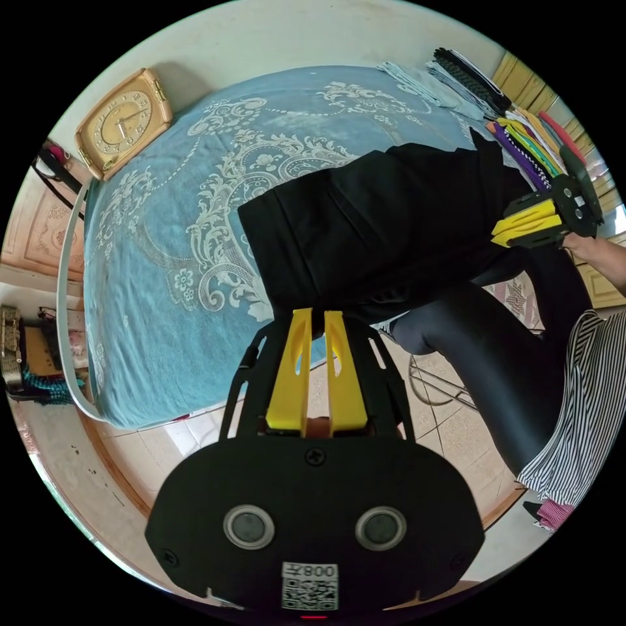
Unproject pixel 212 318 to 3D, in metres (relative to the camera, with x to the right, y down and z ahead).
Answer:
(-0.187, 0.001, 0.306)

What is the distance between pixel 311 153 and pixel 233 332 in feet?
1.431

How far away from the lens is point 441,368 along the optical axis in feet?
3.182

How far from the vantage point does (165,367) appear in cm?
30.2

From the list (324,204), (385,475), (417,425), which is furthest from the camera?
(417,425)

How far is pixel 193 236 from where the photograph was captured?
1.050 feet

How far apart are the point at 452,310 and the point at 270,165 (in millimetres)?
503

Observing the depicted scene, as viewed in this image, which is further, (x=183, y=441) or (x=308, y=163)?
(x=183, y=441)

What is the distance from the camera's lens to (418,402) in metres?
0.984

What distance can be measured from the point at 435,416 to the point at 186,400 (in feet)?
4.532

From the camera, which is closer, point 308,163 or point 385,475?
point 385,475

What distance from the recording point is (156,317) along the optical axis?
1.015 ft

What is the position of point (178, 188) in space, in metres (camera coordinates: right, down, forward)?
(-0.363, -0.346, 0.331)

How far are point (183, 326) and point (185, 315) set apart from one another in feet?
0.069

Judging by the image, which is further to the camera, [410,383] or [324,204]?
[410,383]

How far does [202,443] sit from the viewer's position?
0.967 metres

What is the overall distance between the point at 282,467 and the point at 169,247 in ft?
1.545

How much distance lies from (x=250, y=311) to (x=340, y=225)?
8.21 inches

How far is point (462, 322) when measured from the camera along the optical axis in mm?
282

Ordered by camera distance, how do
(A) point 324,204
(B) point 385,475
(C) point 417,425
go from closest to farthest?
(B) point 385,475, (A) point 324,204, (C) point 417,425

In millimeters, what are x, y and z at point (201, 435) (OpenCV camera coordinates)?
(-791, 812, 969)

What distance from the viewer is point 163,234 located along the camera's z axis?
32.3cm

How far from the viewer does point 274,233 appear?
0.272 meters
